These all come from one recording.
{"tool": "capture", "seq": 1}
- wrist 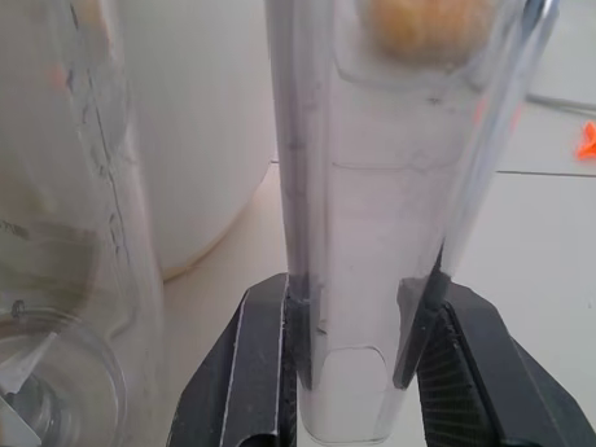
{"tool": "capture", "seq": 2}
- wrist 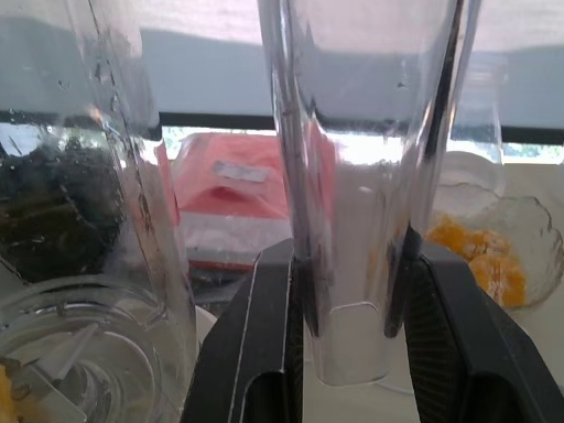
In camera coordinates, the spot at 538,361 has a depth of 2.3 inches.
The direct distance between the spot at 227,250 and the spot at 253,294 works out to 12.4 inches.
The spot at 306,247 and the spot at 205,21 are 27.6 inches apart.
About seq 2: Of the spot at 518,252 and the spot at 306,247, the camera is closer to the spot at 306,247.
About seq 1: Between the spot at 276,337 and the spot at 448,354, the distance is 0.9 inches.
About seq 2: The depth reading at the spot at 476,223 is 16.7 inches.
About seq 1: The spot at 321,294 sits 2.9 inches from the camera.
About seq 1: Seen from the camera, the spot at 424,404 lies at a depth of 3.2 inches.
